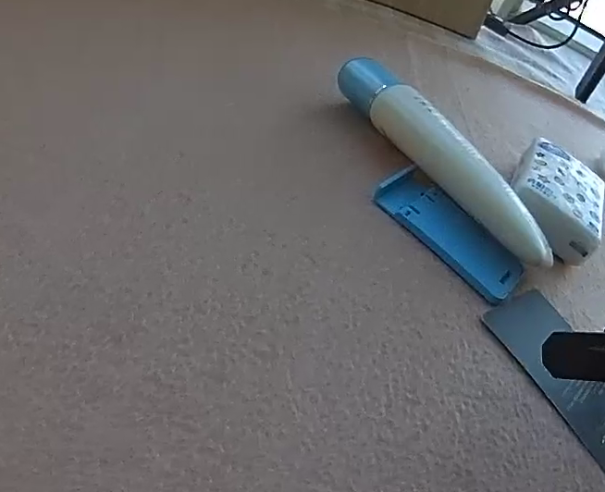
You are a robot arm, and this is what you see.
- depth at the bottle at pixel (443, 162): 0.265 metres.
- depth at point (524, 137): 0.377 metres.
- depth at point (13, 71): 0.266 metres.
- depth at the tissue pack at pixel (564, 189): 0.289 metres.
- depth at point (246, 277): 0.217 metres.
- depth at point (601, 100): 0.519 metres.
- point (497, 479)/point (102, 453) farther from lens: Point (497, 479).
